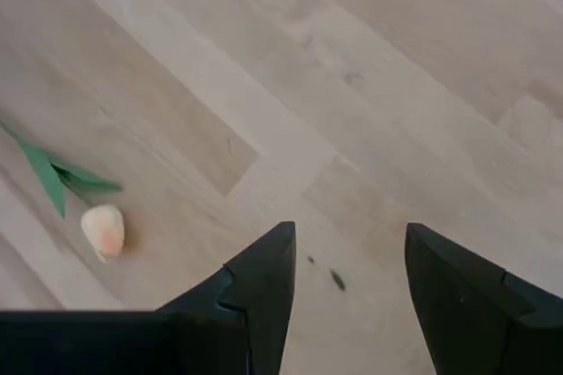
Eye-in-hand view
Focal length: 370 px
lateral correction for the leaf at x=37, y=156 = Left.
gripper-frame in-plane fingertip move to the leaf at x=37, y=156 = Left 28.0cm / down 5.3cm.
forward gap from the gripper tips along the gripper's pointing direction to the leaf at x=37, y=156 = 23.5cm.
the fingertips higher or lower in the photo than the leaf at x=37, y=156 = Lower.
